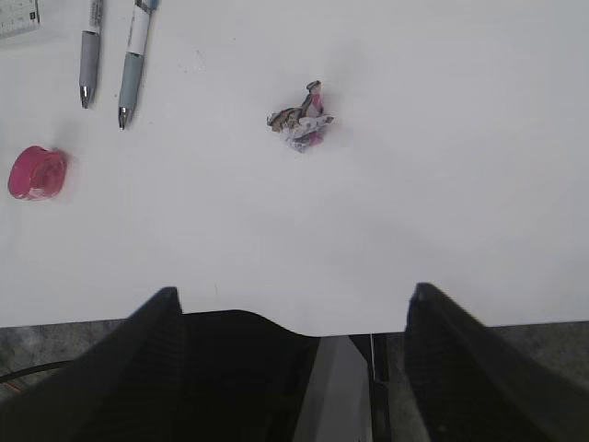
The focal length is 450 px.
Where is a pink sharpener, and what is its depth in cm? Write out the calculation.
Pixel: (37, 171)
Edges: (12, 169), (63, 180)
Span in the image = √((63 − 12)² + (180 − 169)²) = 52 px
True span ≈ 3.8 cm
Depth = focal length × true span / span in the image = 450 × 3.8 / 52 = 32.9 cm
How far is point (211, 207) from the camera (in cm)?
34.2
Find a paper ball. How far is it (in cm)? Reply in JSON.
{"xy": [300, 118], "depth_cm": 27.2}
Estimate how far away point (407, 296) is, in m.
0.321
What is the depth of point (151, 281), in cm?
35.6
